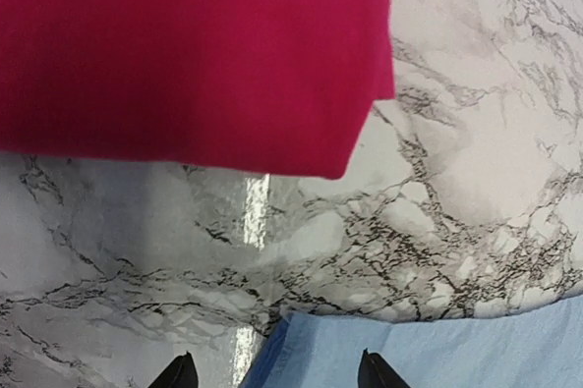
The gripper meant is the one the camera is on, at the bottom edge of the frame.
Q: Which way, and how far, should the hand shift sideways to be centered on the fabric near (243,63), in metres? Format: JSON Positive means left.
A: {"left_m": 0.007}
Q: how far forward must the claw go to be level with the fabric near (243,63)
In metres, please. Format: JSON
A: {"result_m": 0.007}
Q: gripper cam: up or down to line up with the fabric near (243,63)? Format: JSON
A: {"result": "up"}
